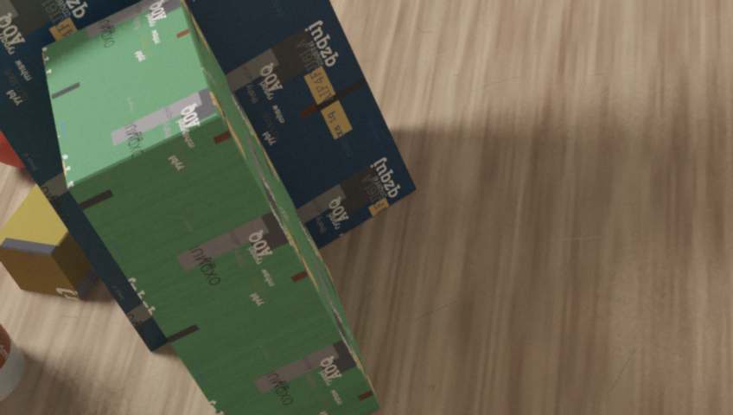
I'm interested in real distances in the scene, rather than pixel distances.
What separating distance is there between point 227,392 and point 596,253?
0.18 metres

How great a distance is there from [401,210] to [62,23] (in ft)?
0.67

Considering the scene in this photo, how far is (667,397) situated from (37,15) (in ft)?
0.99

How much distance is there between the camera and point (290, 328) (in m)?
0.66

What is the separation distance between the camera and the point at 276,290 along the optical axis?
2.122 ft

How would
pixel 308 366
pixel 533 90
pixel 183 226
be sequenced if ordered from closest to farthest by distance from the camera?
pixel 183 226
pixel 308 366
pixel 533 90

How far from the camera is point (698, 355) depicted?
0.66m

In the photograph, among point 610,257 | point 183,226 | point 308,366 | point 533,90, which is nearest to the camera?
point 183,226

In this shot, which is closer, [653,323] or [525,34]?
[653,323]

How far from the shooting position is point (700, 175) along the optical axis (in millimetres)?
736

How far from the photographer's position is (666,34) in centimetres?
81.5

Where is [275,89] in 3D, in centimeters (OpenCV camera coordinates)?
(-4.1, -5.4, 73.1)

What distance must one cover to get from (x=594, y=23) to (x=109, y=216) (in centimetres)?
33.6

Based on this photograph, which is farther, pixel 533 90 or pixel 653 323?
pixel 533 90

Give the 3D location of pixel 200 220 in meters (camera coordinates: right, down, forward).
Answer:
(-0.063, 0.005, 0.616)

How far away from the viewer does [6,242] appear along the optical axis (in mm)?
823

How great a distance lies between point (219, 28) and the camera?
0.70m

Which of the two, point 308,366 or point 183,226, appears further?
point 308,366

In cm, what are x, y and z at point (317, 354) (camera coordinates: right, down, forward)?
(-2.0, 6.2, 67.4)

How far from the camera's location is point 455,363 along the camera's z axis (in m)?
0.71

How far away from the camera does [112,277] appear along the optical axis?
0.75 m

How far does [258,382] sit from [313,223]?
0.13 metres

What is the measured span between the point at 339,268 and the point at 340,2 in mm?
219
